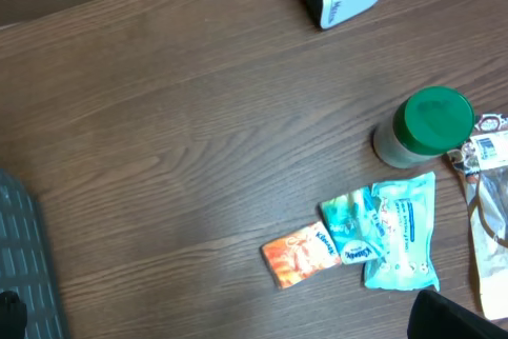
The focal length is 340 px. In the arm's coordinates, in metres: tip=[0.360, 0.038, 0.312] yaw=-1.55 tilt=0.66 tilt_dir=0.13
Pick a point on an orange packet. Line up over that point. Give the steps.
Orange packet: pixel (302, 253)
Where the gripper would land: (227, 270)
Gap right in the image: about 0.082 m
Gap up in the image: about 0.020 m
Image right, in the arm's axes = (cos(yaw), sin(yaw)) = (cos(-1.55), sin(-1.55)) = (0.021, -1.000)
Image up, in the arm's axes = (-sin(yaw), cos(yaw)) = (1.000, 0.021)
Move = gap right * image right + gap up * image up = 0.082 * (0.021, -1.000) + 0.020 * (1.000, 0.021) = (0.022, -0.082) m
Goal = tip + move = (0.360, 0.038) + (0.022, -0.082) = (0.382, -0.044) m
Distance to move = sqrt(0.022^2 + (-0.082)^2) = 0.085 m
Already lined up (within 0.02 m)? 0.085 >= 0.02, so no
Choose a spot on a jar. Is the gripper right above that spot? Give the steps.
Jar: pixel (428, 126)
Where the gripper would land: (227, 270)
Gap right in the image: about 0.199 m
Gap up in the image: about 0.142 m
Image right, in the arm's axes = (cos(yaw), sin(yaw)) = (cos(-1.55), sin(-1.55)) = (0.021, -1.000)
Image up, in the arm's axes = (-sin(yaw), cos(yaw)) = (1.000, 0.021)
Move = gap right * image right + gap up * image up = 0.199 * (0.021, -1.000) + 0.142 * (1.000, 0.021) = (0.146, -0.196) m
Goal = tip + move = (0.360, 0.038) + (0.146, -0.196) = (0.506, -0.158) m
Distance to move = sqrt(0.146^2 + (-0.196)^2) = 0.244 m
Lined up (within 0.02 m)? 0.244 >= 0.02, so no
